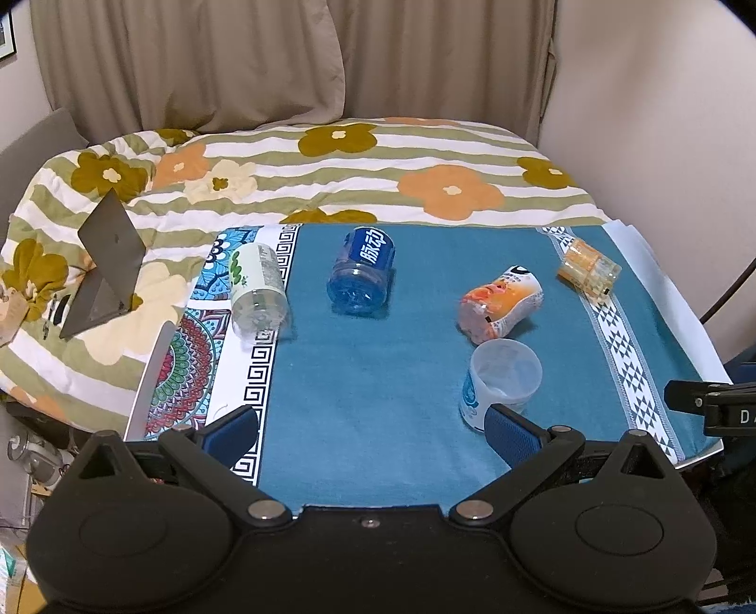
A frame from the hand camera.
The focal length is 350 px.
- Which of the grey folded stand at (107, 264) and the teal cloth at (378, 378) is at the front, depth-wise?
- The teal cloth
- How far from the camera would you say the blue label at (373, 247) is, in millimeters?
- ~378mm
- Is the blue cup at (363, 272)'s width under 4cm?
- No
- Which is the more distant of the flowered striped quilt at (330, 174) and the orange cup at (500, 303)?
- The flowered striped quilt
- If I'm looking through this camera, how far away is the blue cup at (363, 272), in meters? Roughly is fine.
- ~0.36m
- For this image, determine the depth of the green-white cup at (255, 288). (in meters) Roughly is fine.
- ~0.34m
